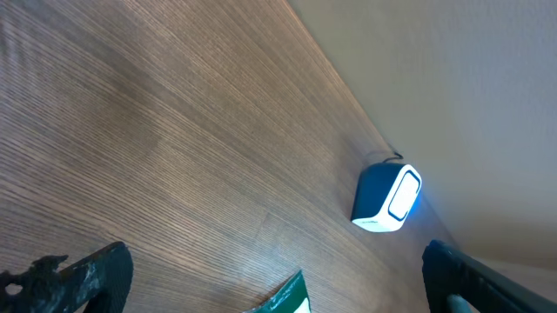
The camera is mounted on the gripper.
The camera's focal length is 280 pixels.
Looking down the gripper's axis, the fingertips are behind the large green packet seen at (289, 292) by 19.0cm.
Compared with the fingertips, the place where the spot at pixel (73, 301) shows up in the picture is lower.
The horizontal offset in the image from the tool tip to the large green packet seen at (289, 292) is 1.4cm to the right.
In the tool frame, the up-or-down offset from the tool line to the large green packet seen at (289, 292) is 26.0cm down.
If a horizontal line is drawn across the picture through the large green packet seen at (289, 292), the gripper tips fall above it.
